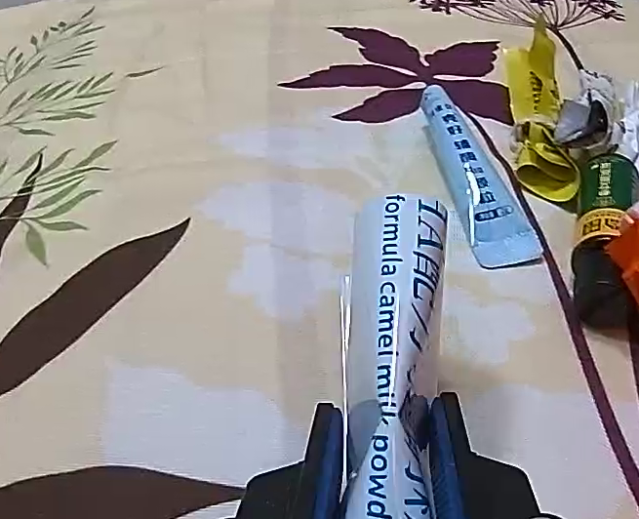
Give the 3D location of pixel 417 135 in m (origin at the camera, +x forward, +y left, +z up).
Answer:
(0.243, -0.040, 0.052)

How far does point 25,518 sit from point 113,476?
26 mm

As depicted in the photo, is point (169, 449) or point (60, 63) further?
point (60, 63)

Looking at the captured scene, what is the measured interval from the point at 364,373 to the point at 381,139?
149 mm

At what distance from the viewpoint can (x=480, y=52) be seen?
0.311 metres

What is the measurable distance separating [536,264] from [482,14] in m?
0.233

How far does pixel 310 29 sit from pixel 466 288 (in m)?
0.213

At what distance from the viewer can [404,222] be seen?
0.404 feet

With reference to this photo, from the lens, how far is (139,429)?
5.71 inches

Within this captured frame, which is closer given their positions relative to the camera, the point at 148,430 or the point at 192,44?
the point at 148,430

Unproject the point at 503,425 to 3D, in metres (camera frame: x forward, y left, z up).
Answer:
(0.145, -0.047, -0.043)

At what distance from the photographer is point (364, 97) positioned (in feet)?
0.876

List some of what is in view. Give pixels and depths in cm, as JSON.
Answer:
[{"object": "white sachet", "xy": [392, 360], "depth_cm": 10.8}]

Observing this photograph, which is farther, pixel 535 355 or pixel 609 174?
pixel 609 174

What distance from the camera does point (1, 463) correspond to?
0.444 ft

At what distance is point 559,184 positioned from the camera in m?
0.215

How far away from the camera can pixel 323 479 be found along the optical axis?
3.48 inches

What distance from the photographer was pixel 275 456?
5.53 inches
